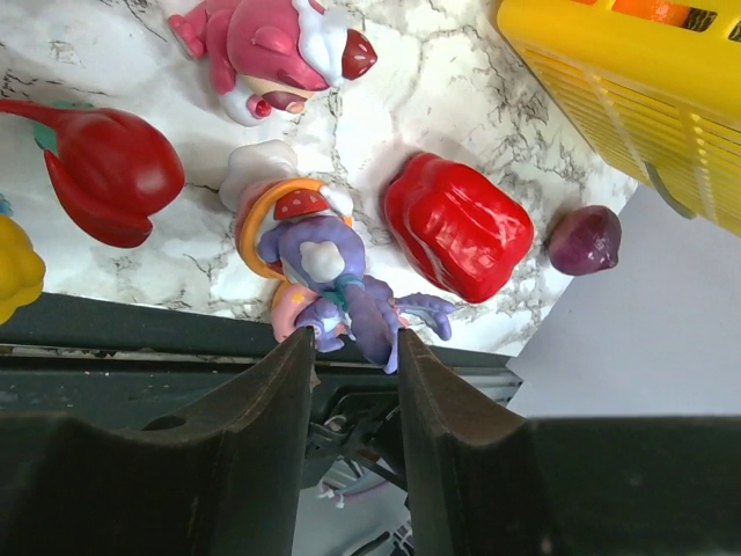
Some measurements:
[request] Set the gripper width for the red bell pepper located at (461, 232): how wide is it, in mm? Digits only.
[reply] 88
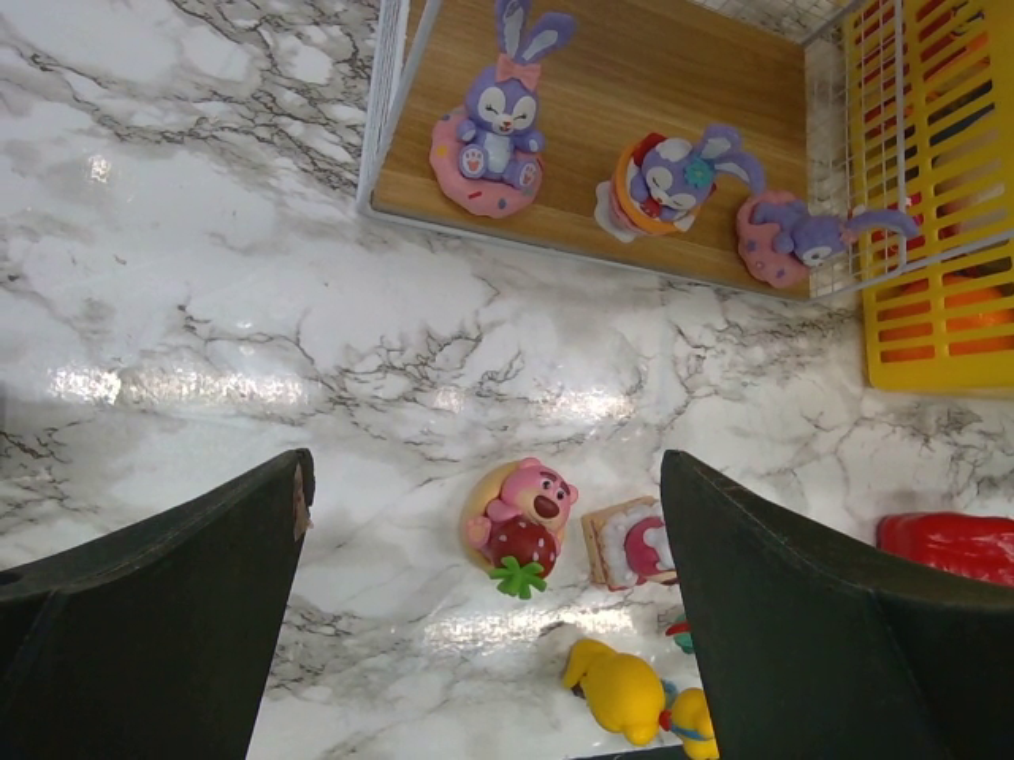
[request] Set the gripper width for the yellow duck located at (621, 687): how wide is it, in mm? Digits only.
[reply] 34
